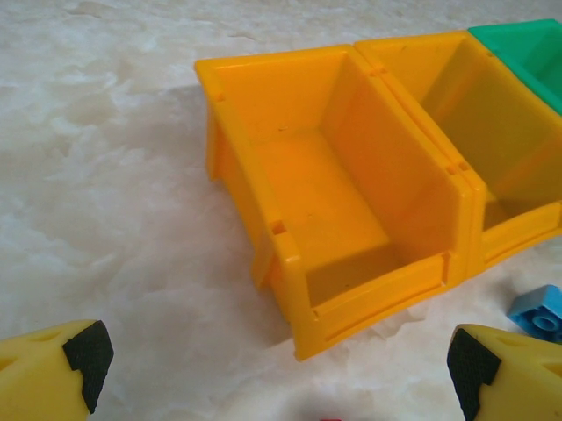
1. What advance is still needed to bring the fingertips level with the orange container at pixel (356, 210)? Reply in plain English.
I'd say 17.6 cm.
2. What advance is still needed to bring the fingertips level with the blue brick? Reply in plain English.
I'd say 11.2 cm.
3. Is the robot's tool lined up with the orange container at pixel (356, 210), allowing 5 cm of error?
nope
4. For alignment with the blue brick, is a rightward move of the end effector required?
yep
